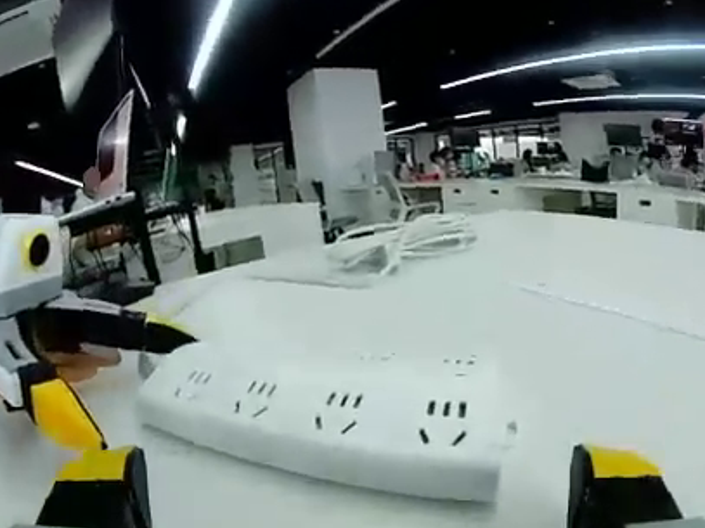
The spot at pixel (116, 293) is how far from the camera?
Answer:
Looks like 53.1 centimetres.
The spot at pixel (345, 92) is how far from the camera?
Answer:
Looks like 456.5 centimetres.
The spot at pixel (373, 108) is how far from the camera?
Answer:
Looks like 470.2 centimetres.
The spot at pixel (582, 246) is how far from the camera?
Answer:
Looks like 48.8 centimetres.
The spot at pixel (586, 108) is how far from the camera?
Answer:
Looks like 424.2 centimetres.
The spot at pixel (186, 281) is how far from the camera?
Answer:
Looks like 59.5 centimetres.
